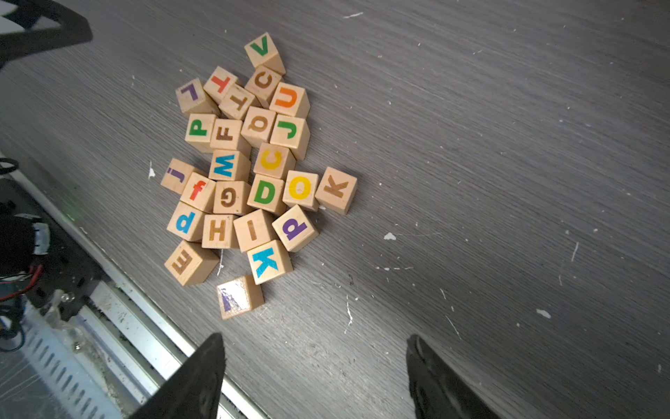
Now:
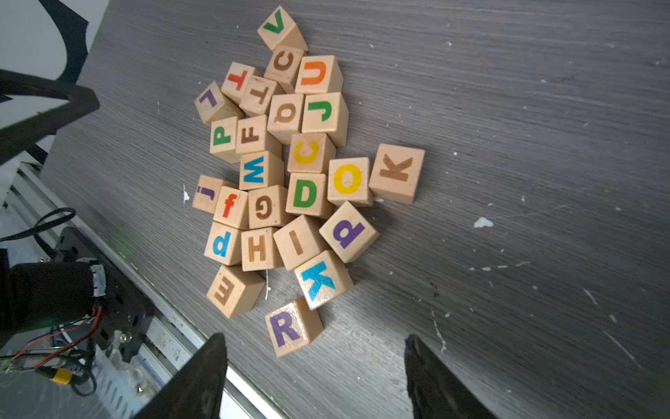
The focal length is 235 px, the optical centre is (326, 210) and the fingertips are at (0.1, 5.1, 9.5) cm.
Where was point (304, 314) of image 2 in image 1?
[250, 288]
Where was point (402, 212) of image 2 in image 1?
[338, 220]
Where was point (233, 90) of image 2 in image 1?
[215, 91]
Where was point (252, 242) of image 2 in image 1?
[213, 224]
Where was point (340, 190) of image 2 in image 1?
[293, 195]
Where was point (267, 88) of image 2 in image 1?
[246, 98]
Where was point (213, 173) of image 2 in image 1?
[183, 157]
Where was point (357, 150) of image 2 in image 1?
[312, 165]
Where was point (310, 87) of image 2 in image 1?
[282, 108]
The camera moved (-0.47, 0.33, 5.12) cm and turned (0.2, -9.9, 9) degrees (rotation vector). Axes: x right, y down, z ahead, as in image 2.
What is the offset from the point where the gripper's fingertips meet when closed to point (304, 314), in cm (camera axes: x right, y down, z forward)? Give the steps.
In image 1: (250, 288)
Lens distortion: small
Without the rotation = (250, 288) rotated by (-0.2, 9.9, -9) degrees = (305, 294)
Parallax in y = 294 − 314 = -20 px
Pixels from centre = 294 − 210 = 84 px
Depth = (focal length × move down − pixels from centre × move ahead) ÷ parallax = (235 × 0.33 − 84 × 5.12) ÷ (-20) = (77.55 − 430.08) ÷ (-20) = -352.53 ÷ (-20) = 17.6 cm
Right of the camera ≈ -1.6 cm
Down from the camera ≈ 7.2 cm
Offset = (right, down, depth) − fingertips = (-1.6, 7.2, 17.6) − (0.1, 5.1, 9.5) = (-1.7, 2.1, 8.1) cm
Between the fingers? no
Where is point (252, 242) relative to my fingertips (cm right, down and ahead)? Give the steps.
In image 1: (213, 224)
Lens distortion: small
Without the rotation = (213, 224) rotated by (-0.2, 9.9, -9) degrees = (263, 237)
Parallax in x = 263 − 252 = 11 px
Pixels from centre = 263 − 326 = -63 px
Depth = (focal length × move right − pixels from centre × move ahead) ÷ parallax = (235 × (-0.47) − (-63) × 5.12) ÷ 11 = (-110.45 − (-322.56)) ÷ 11 = 212.11 ÷ 11 = 19.3 cm
Right of the camera ≈ -6.1 cm
Down from the camera ≈ 2.4 cm
Offset = (right, down, depth) − fingertips = (-6.1, 2.4, 19.3) − (0.1, 5.1, 9.5) = (-6.2, -2.7, 9.8) cm
Between the fingers? no
